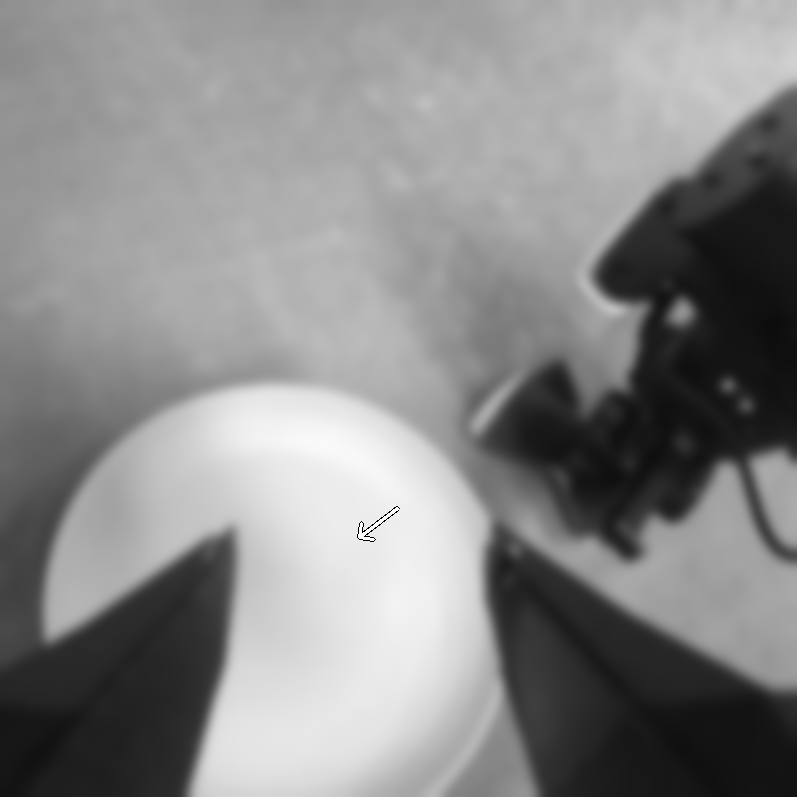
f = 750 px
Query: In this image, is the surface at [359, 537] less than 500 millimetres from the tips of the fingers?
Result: Yep
